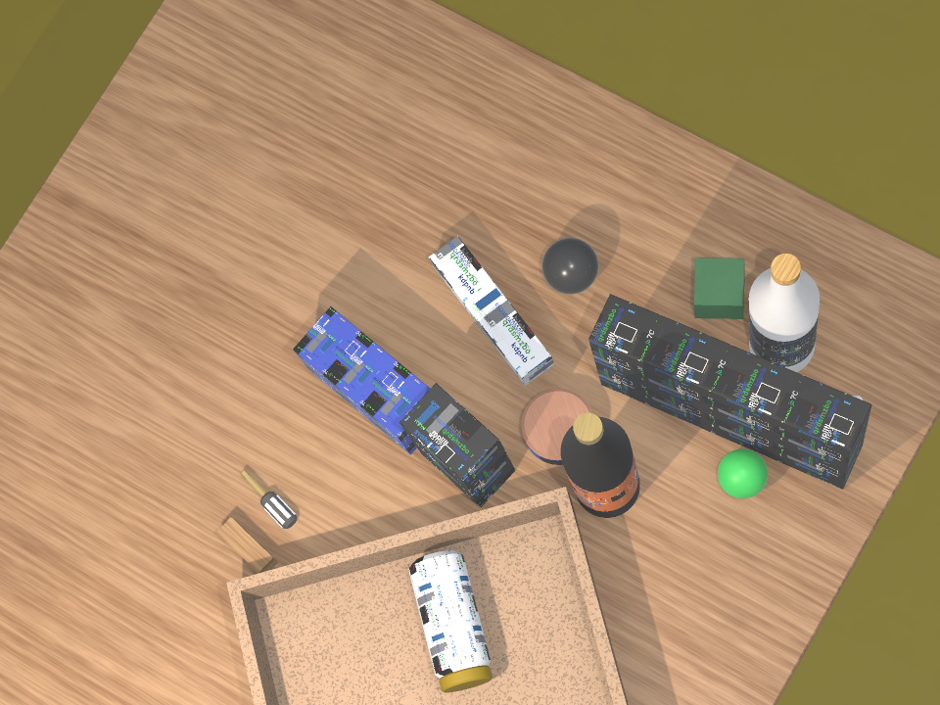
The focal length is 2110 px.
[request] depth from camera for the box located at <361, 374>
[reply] 2.42 m
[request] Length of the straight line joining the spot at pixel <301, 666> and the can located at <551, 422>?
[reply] 0.40 m
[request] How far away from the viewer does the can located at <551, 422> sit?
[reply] 2.44 m
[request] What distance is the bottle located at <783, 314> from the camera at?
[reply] 2.25 m
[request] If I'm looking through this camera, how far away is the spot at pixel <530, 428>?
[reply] 2.44 m
